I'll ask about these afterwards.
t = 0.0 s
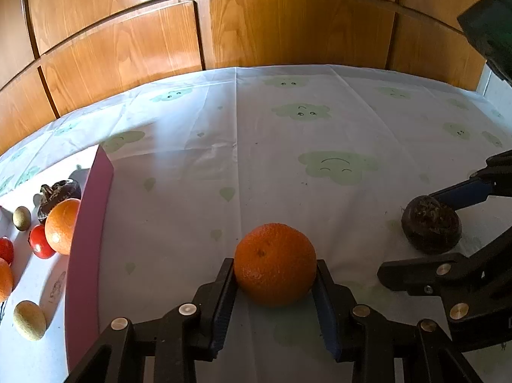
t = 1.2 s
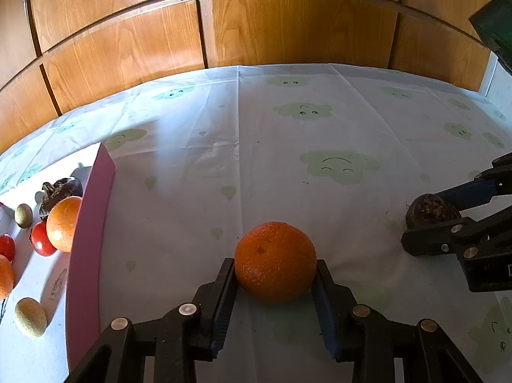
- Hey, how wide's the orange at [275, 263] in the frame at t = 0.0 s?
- 1.5 inches
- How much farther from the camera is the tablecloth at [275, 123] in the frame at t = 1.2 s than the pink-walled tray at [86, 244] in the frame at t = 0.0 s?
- 4.7 inches
